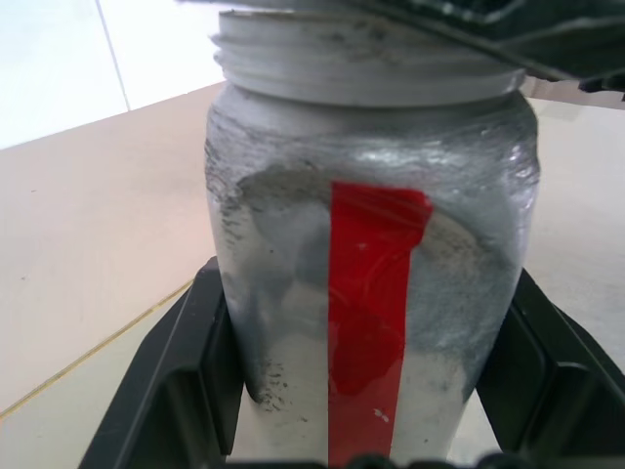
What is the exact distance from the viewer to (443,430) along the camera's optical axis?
0.074m

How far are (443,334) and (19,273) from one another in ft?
1.095

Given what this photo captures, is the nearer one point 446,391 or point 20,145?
point 446,391

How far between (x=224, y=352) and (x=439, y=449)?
0.162 feet

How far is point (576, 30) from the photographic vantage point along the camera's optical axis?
0.045 metres

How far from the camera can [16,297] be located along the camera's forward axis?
264 millimetres

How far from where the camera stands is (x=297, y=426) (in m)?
0.070

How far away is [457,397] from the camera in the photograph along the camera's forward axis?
0.227 ft

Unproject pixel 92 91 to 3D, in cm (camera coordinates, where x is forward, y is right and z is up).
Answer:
(56.0, -33.2, 21.3)

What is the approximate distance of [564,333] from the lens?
6.1cm

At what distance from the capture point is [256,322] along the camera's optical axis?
0.062m

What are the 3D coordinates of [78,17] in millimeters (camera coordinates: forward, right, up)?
(516, -326, 299)

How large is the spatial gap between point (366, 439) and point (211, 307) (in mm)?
37

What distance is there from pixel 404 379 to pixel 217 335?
0.103ft

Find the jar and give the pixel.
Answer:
(366, 283)

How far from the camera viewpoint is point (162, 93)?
65.1 cm

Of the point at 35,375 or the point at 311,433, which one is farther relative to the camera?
the point at 35,375

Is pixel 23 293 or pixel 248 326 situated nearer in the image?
pixel 248 326
